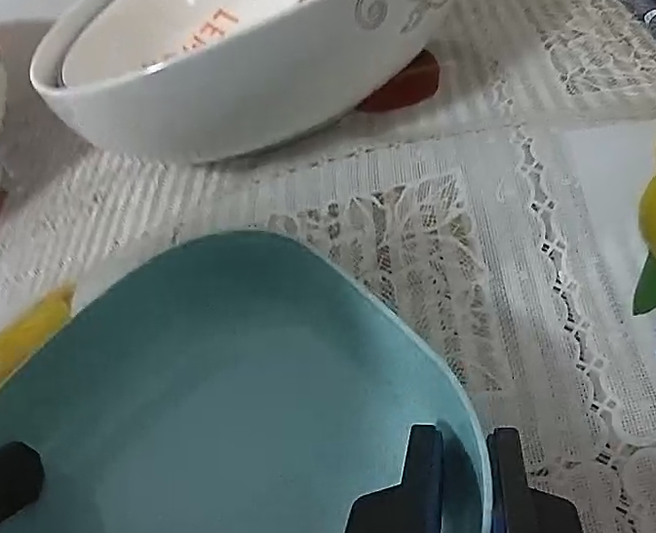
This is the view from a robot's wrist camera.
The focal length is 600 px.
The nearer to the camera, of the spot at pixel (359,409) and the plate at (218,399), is the spot at pixel (359,409).
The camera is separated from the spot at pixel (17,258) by 10.4 inches.
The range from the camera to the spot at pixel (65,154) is 12.4 inches.
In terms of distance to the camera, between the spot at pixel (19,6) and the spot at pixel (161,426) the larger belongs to the spot at pixel (19,6).
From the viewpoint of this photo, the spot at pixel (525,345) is 5.9 inches away.
